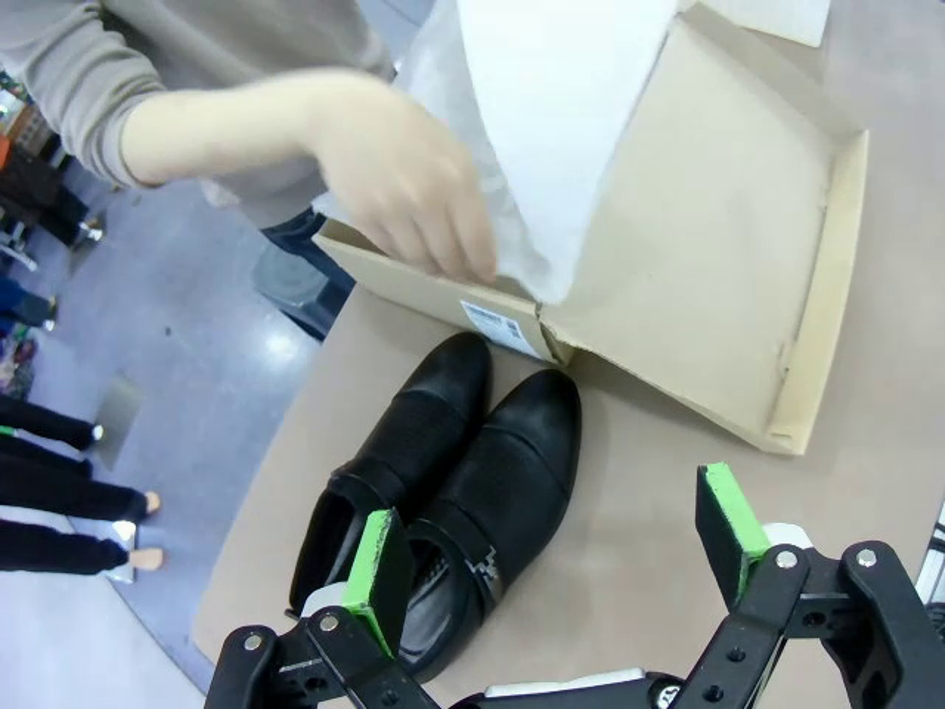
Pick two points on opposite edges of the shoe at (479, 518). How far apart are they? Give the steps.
Actual size: about 8.7 cm
Endpoints: (441, 490), (533, 558)
Size in the image = sqrt((533 - 441)^2 + (558 - 490)^2) = 114 px
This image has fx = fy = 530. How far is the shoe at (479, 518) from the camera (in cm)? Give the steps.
Depth = focal length * actual size / size in the image = 530 * 8.7 / 114 = 40.4 cm
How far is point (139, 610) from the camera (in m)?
1.568
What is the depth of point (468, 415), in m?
0.431
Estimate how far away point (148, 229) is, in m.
2.158
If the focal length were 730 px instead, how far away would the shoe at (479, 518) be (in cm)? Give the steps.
Depth = focal length * actual size / size in the image = 730 * 8.7 / 114 = 55.7 cm
